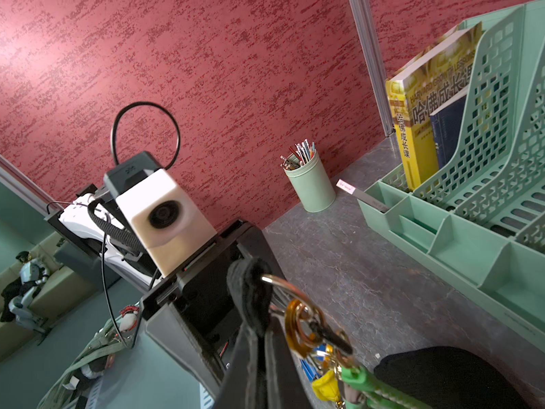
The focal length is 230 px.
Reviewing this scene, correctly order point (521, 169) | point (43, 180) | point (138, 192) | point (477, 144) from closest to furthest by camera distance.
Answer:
point (138, 192) → point (521, 169) → point (477, 144) → point (43, 180)

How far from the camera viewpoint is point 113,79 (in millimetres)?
545

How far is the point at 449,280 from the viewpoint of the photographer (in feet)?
1.316

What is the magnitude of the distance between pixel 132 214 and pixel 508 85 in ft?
2.078

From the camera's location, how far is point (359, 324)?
435 millimetres

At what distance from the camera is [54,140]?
55.4cm

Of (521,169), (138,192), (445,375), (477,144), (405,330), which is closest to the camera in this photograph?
(138,192)

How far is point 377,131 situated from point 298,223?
0.452 metres

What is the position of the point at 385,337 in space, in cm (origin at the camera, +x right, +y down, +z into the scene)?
(18.9, 20.9, 40.3)

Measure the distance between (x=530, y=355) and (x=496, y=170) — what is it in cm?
34.4

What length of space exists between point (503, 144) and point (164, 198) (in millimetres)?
672

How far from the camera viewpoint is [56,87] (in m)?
0.515

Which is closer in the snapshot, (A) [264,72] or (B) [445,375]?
(B) [445,375]

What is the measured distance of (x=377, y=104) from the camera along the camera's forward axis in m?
0.811

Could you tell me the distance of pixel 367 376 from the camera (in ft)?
0.337

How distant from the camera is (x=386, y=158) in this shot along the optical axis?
72.3 cm

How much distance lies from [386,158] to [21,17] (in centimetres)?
95.7

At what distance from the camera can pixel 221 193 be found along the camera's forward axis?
75.2 cm

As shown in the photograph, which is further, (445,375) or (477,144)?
(477,144)

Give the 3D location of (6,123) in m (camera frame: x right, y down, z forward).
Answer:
(-0.643, -0.181, 0.511)

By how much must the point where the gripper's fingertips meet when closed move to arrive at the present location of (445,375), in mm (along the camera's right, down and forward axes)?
(225, 155, 214)

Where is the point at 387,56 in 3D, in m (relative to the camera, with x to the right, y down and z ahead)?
(0.343, -0.413, 0.701)

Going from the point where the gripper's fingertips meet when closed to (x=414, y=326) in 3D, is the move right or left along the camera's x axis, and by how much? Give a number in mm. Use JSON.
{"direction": "right", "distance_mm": 237}

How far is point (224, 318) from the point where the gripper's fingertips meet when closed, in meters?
0.101

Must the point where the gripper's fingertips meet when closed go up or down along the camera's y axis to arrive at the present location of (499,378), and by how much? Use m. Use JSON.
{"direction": "down", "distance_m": 0.141}

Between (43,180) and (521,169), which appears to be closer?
(521,169)

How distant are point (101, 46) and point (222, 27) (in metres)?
0.295
